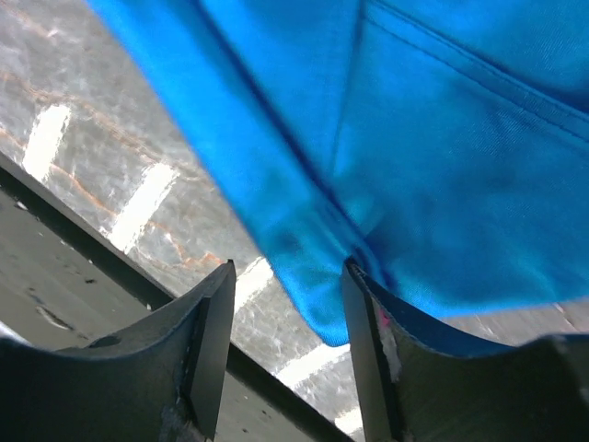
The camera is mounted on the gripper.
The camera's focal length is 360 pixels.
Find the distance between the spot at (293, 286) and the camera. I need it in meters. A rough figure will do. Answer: 0.16m
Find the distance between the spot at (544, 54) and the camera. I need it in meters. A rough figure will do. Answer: 0.11m
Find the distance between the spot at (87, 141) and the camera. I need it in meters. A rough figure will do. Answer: 0.17m
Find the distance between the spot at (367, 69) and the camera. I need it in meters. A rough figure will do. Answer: 0.12m
